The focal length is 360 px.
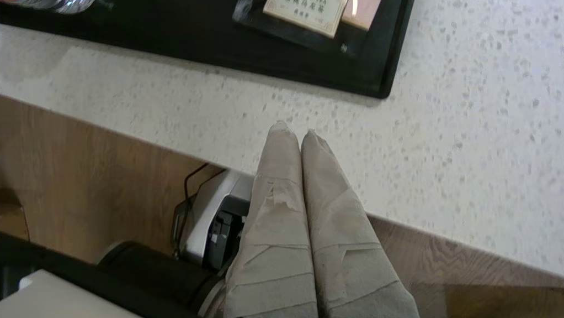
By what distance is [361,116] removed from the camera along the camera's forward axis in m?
0.248

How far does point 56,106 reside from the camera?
1.074 ft

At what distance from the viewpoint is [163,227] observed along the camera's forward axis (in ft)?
4.530

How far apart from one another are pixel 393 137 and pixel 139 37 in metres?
0.207

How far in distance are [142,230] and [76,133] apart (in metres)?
0.471

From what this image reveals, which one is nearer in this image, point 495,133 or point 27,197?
point 495,133

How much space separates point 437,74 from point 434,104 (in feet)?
0.062

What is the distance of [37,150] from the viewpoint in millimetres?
1500

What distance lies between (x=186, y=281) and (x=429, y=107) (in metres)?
0.360

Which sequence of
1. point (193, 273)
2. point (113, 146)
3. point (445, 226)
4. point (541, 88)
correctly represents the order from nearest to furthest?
point (541, 88) < point (445, 226) < point (193, 273) < point (113, 146)

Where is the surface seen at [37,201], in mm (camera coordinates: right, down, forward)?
(-1133, 197, 1588)

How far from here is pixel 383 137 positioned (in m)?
0.246

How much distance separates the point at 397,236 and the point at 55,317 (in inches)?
38.61

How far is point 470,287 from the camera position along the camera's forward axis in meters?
1.078

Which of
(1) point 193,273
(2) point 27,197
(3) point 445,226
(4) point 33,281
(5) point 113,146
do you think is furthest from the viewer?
(2) point 27,197

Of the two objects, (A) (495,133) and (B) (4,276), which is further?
(B) (4,276)

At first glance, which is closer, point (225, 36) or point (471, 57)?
point (471, 57)

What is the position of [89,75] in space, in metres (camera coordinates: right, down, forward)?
(-0.170, -0.073, 0.308)

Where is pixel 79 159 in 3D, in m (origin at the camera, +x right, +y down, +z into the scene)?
(-0.837, 0.000, 1.435)

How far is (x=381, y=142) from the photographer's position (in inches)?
9.73

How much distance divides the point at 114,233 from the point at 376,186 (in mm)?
1485

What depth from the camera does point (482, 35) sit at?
0.713ft

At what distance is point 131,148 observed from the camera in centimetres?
133.9
